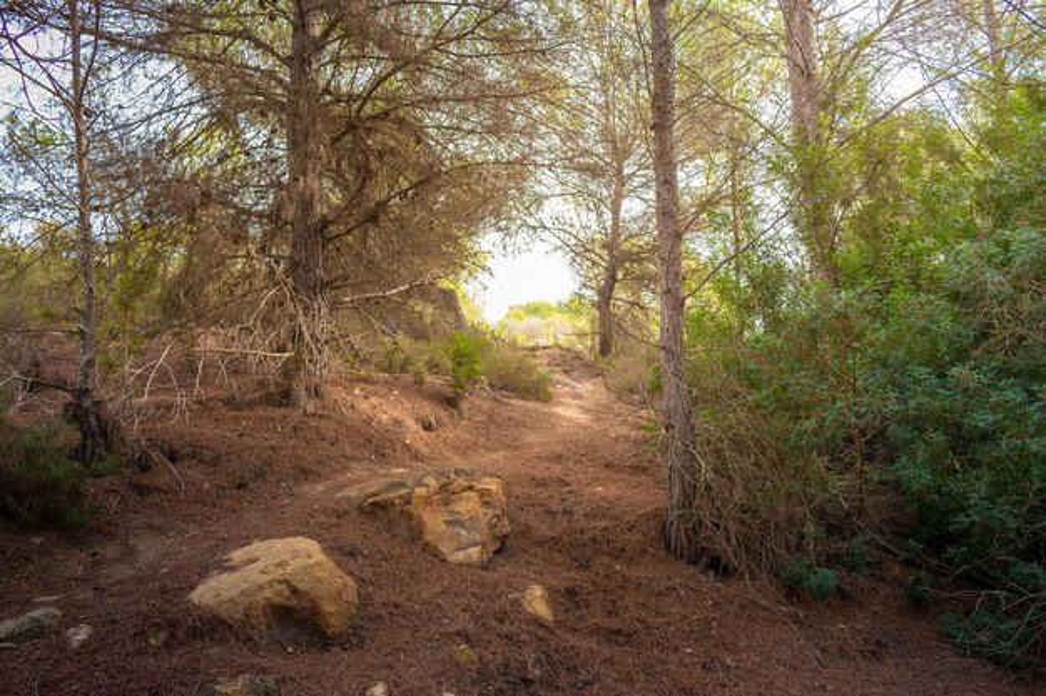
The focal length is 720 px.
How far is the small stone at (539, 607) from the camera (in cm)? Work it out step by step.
Edges: (533, 583), (546, 624)
True size ≈ 26.6 cm
Size in pixels = √((546 − 533)² + (624 − 583)²) = 43 px
Depth = focal length × true size / size in pixels = 720 × 26.6 / 43 = 445.4 cm
